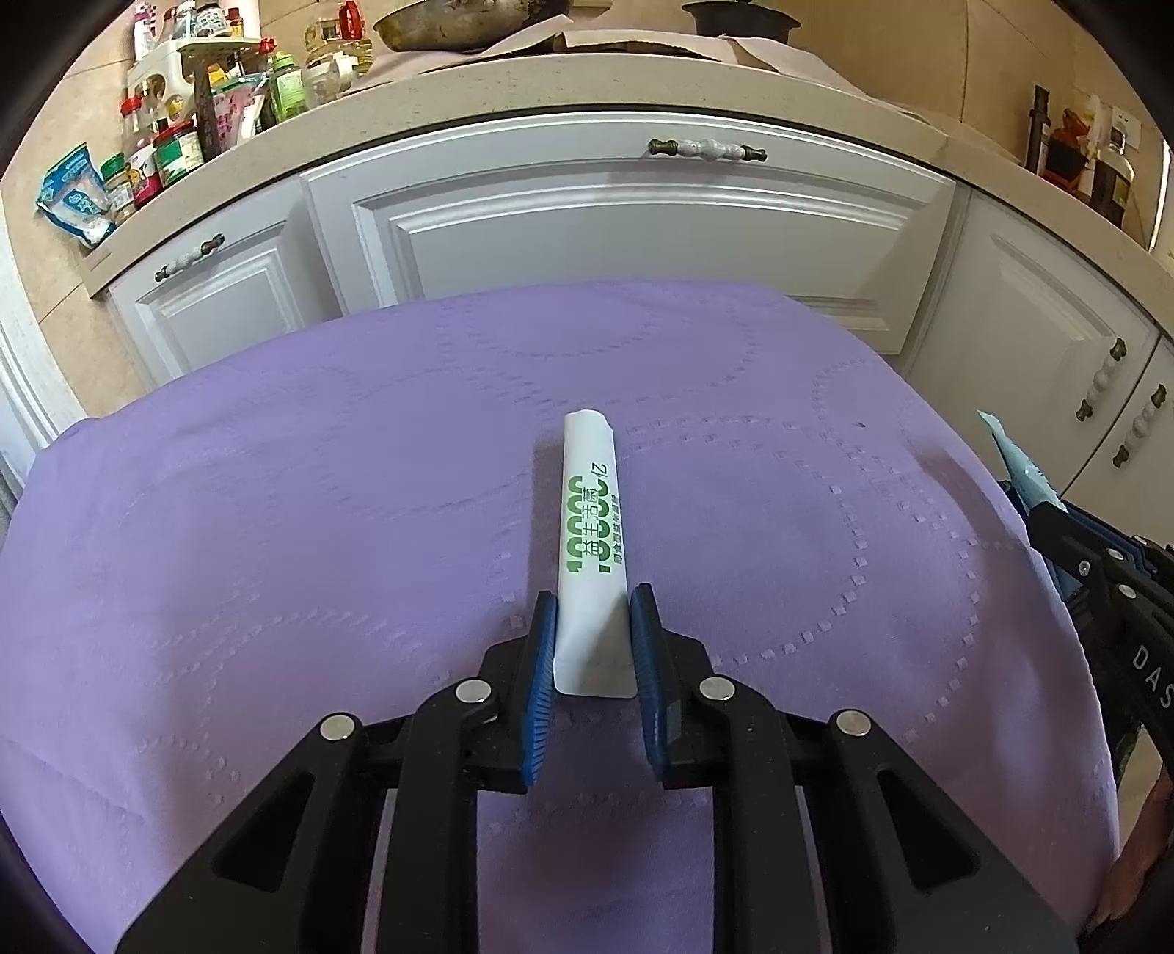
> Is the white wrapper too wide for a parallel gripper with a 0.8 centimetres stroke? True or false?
true
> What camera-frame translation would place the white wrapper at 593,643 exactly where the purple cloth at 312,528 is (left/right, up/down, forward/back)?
left: 10.8 centimetres; up: 2.5 centimetres; forward: 3.8 centimetres
